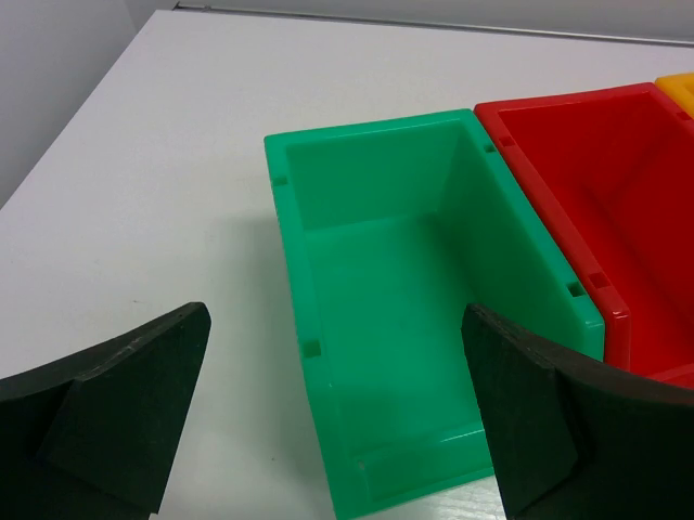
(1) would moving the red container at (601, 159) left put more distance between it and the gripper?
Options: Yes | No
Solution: No
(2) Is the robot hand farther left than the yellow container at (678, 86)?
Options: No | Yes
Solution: Yes
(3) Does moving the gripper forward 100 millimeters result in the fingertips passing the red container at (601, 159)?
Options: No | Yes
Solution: No
